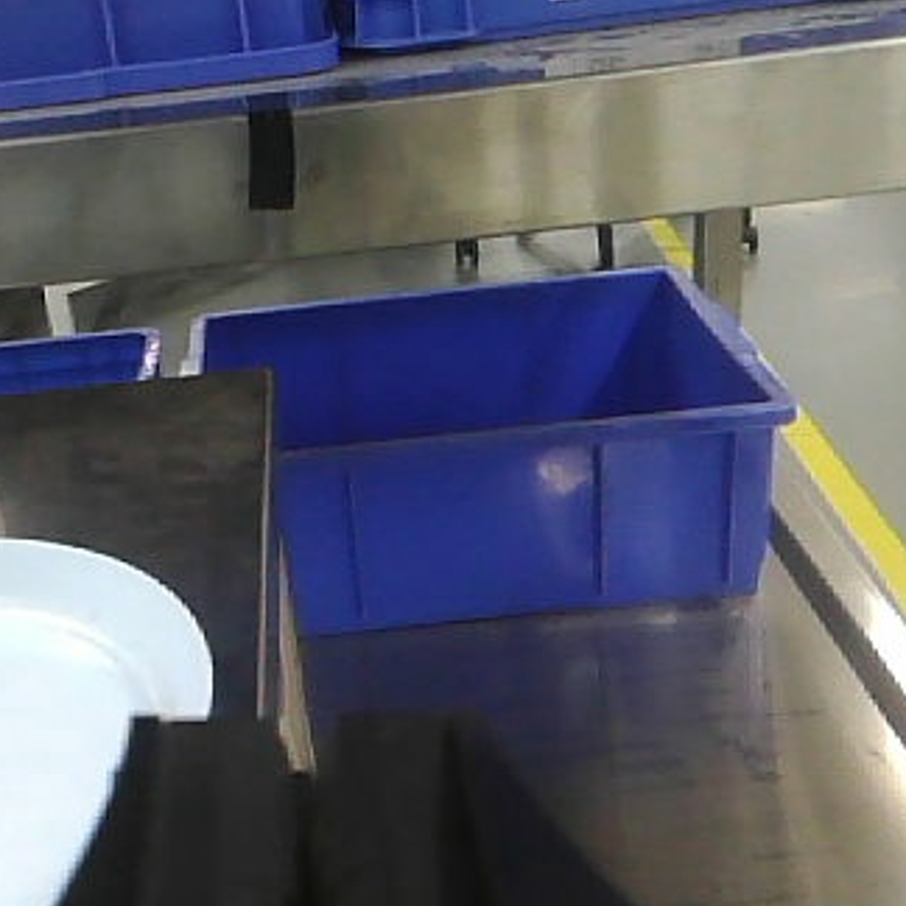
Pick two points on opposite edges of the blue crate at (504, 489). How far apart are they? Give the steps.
Actual span ≈ 29.1 cm
Opposite edges: (484, 289), (518, 614)
Span in pixels = √((518 - 484)² + (614 - 289)²) = 327 px
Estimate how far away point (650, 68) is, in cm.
52.2
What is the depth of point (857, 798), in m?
0.902
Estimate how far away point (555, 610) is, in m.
1.139
